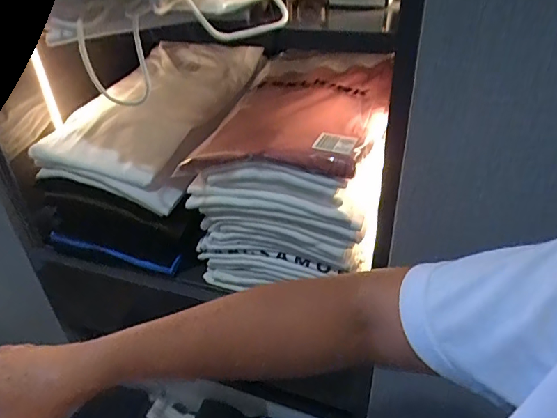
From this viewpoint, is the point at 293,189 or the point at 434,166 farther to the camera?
the point at 293,189

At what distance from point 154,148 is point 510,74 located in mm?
458

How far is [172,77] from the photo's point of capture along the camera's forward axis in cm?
70.0

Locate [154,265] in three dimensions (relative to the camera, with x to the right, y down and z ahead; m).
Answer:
(-0.177, 0.080, 0.632)

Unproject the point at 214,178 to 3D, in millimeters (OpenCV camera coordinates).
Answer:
(-76, -36, 527)

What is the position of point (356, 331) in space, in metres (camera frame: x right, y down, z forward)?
(0.057, 0.090, 0.322)

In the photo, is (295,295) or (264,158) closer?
(295,295)

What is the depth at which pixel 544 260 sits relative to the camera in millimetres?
239

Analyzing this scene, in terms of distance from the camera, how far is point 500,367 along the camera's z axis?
0.245 m

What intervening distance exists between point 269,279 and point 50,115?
0.430 m

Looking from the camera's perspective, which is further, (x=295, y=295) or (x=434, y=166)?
(x=434, y=166)

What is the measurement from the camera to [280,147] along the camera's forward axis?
1.530 feet

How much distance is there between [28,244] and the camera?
70.4cm

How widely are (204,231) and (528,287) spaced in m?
0.424

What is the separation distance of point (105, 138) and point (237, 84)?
0.234m

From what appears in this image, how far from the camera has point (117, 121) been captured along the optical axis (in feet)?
2.012

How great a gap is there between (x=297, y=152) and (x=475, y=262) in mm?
227

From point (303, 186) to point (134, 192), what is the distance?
0.745 feet

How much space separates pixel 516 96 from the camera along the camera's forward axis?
32.8 centimetres

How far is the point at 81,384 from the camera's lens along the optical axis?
302mm

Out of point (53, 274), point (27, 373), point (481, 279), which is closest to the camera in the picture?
point (481, 279)

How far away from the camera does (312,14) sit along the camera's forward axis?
28.39 inches

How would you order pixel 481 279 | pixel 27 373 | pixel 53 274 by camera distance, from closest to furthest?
pixel 481 279, pixel 27 373, pixel 53 274
